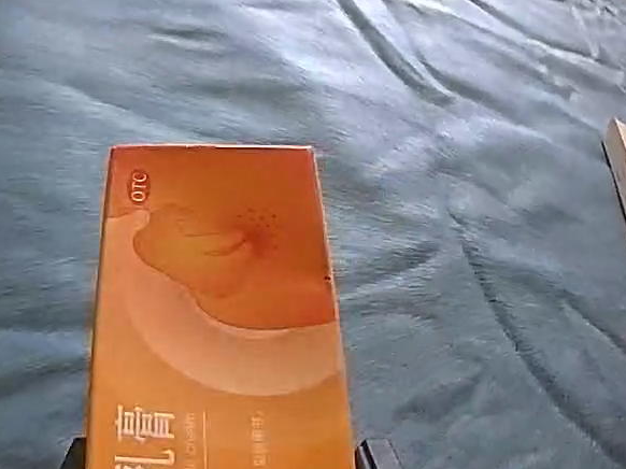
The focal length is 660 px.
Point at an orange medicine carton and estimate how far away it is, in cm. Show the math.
Location: (222, 386)
Edge pixels: (85, 402), (348, 395)
Size in the image = √((348 − 85)² + (402 − 395)²) = 263 px
Real size ≈ 4.3 cm
Depth = focal length × real size ÷ size in the image = 660 × 4.3 ÷ 263 = 10.8 cm
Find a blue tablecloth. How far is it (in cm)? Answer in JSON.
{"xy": [290, 22], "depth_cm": 31.0}
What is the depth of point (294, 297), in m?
0.117
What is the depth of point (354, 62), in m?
0.300
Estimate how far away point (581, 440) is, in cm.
19.7
